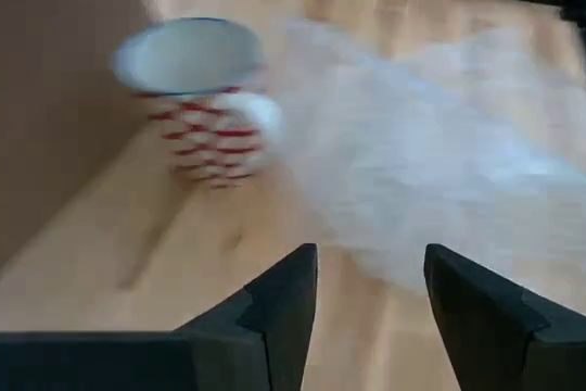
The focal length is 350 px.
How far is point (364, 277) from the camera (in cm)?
24.7
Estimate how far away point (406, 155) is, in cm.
31.4
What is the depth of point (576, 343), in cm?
4.8
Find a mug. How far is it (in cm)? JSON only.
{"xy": [190, 61], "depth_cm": 24.6}
